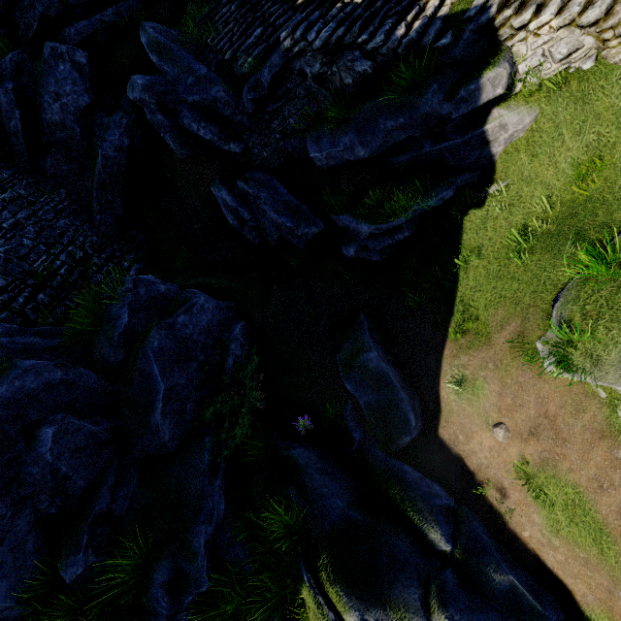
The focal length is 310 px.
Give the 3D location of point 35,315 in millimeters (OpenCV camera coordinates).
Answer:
(-8250, 160, 9312)

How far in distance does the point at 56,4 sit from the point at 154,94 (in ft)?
23.2

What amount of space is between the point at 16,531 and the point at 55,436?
1.63m

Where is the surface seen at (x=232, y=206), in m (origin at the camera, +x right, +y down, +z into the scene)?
(-2.77, -3.69, 10.99)

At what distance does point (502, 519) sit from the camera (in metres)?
5.90

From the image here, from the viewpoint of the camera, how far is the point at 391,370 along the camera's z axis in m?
7.85

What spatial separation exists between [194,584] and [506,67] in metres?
10.8

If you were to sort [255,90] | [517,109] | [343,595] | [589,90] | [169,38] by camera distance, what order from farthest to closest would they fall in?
[169,38]
[255,90]
[517,109]
[589,90]
[343,595]

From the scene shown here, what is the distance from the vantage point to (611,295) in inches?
181

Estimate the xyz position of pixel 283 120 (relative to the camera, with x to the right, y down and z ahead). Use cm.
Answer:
(-84, -596, 976)

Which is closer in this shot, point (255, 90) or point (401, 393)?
point (401, 393)

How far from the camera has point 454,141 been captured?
22.9 feet

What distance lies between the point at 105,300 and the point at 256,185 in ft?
18.7

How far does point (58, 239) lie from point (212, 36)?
8769mm

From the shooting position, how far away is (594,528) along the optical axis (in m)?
4.63

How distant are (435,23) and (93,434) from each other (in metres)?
11.0

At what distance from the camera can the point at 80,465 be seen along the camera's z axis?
5984 millimetres

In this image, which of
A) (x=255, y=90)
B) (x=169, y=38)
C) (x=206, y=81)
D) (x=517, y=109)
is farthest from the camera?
(x=169, y=38)

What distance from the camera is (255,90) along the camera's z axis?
343 inches

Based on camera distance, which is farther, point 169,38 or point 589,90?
point 169,38

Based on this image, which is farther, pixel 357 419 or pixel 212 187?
pixel 212 187

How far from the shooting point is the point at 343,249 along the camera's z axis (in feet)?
30.9

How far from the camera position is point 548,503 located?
5.29m
